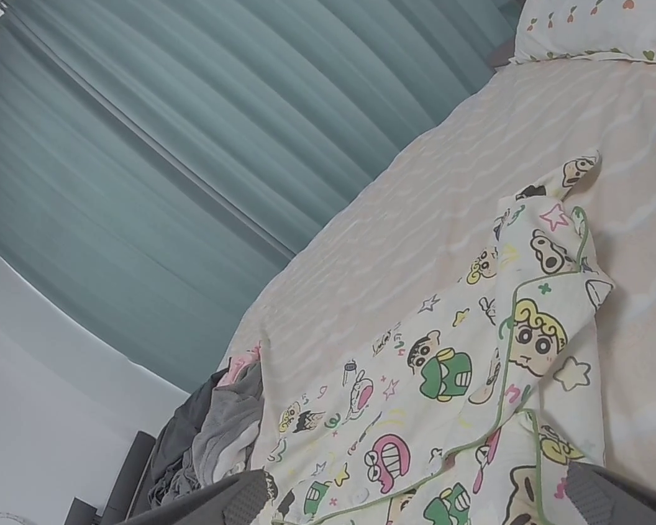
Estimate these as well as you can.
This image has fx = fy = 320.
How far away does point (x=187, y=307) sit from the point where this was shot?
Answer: roughly 2.119 meters
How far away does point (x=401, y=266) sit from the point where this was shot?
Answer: roughly 0.500 meters
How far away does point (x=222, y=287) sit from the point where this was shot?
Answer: roughly 2.007 meters
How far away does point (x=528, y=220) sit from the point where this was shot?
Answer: roughly 0.218 meters
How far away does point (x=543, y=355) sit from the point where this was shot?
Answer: roughly 0.147 meters
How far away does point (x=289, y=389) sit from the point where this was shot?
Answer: roughly 0.560 meters
